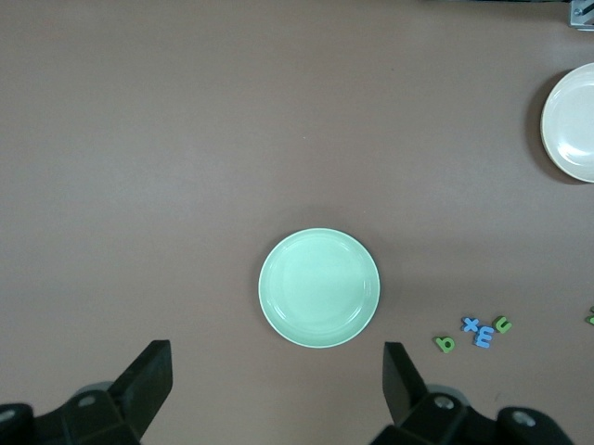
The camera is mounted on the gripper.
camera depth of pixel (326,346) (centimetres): 60
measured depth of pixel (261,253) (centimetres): 61
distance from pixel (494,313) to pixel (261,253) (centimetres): 42
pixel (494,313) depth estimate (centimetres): 63
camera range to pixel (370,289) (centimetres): 60
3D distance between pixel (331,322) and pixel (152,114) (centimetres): 46
